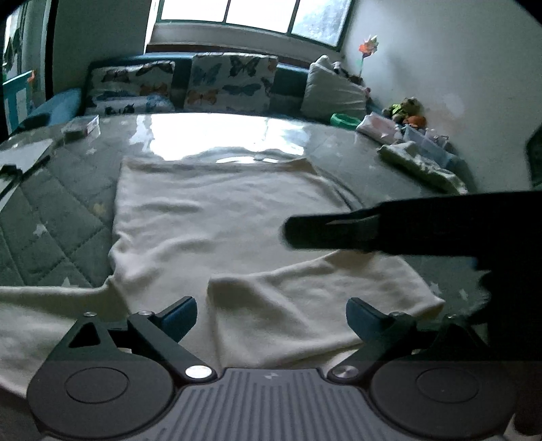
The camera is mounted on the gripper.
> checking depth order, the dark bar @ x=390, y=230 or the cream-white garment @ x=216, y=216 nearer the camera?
the dark bar
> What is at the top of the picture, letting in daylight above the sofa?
A window.
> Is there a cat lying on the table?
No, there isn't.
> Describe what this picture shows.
Black gripper parts are in front of white cloth laid on a dark table, with a sofa and a bright window in the background.
